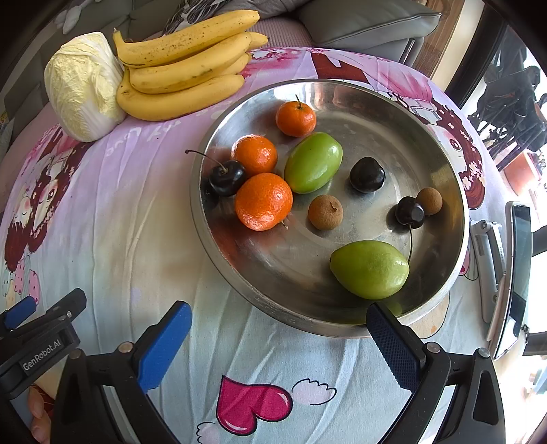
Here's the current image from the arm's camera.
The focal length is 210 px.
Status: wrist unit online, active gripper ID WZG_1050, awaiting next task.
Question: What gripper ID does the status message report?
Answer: WZG_1050

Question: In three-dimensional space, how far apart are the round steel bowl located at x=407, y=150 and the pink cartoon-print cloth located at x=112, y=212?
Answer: 12.4 in.

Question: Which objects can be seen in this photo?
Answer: Bananas, a pale cabbage, and a metal bowl holding orange, green, brown and dark fruits are on a printed cloth, with black gripper fingers in front.

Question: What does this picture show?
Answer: Black gripper fingers with blue pads reach over a cartoon-print cloth where a shiny metal bowl of assorted fruit sits near some bananas and a pale cabbage.

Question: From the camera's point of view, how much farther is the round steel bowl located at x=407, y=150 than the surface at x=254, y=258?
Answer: 1.5 in.

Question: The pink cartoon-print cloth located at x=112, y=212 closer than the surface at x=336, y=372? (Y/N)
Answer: N.

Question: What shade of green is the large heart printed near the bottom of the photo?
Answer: The large heart isn't green; it is deep pink.

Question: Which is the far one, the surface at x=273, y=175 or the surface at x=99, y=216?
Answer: The surface at x=99, y=216.

